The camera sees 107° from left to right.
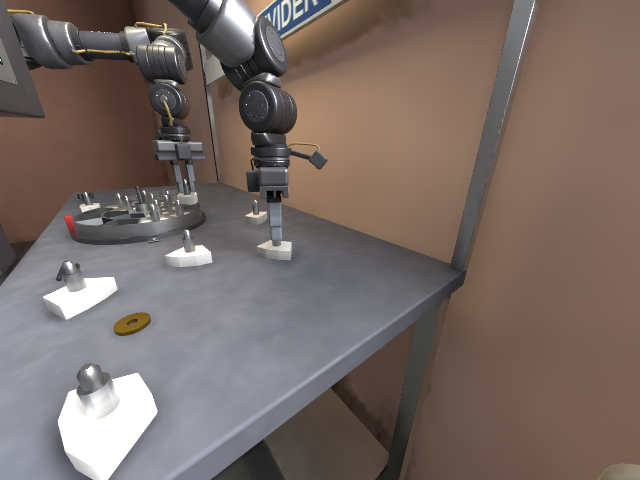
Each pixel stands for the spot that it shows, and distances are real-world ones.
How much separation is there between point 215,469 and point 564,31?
638 mm

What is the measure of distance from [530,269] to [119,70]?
4.16m

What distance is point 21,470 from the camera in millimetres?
161

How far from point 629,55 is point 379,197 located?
417 millimetres

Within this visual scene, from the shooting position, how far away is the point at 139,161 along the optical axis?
10.340 ft

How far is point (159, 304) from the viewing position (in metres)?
0.33

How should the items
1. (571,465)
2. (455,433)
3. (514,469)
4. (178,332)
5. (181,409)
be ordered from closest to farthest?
1. (181,409)
2. (178,332)
3. (571,465)
4. (514,469)
5. (455,433)

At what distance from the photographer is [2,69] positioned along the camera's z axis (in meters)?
0.51

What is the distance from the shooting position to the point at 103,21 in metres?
2.61

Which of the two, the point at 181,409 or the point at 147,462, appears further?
the point at 181,409

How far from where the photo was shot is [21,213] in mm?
2645

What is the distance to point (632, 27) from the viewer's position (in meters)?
0.28

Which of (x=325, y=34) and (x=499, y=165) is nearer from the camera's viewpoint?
(x=499, y=165)

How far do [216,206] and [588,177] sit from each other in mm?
928

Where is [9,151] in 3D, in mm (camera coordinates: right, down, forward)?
(-3230, -921, 2473)

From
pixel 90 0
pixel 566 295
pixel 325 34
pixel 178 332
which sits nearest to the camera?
pixel 178 332

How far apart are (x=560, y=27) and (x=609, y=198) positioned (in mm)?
245

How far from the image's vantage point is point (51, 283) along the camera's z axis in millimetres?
375

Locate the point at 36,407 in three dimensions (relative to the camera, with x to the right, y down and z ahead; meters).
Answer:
(-0.237, 0.140, 0.199)

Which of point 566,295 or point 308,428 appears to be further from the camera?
point 308,428

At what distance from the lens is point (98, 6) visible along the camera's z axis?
256.1cm

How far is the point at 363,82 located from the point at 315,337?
0.60 meters

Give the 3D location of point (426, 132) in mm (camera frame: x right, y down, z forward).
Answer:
(223, -225, 497)
